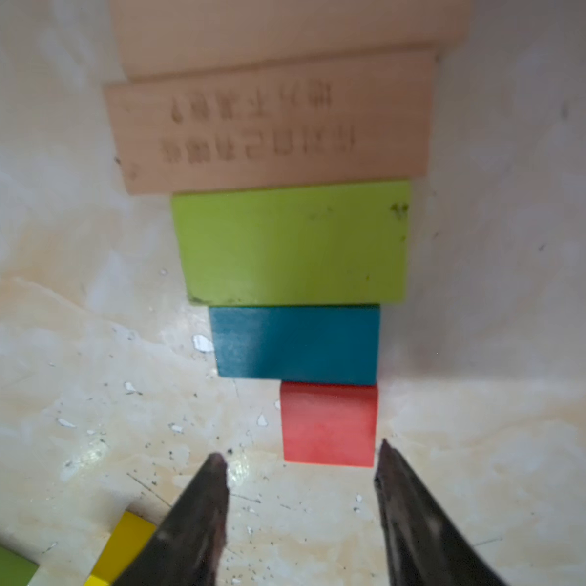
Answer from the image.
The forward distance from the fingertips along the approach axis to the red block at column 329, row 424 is 13 millimetres.
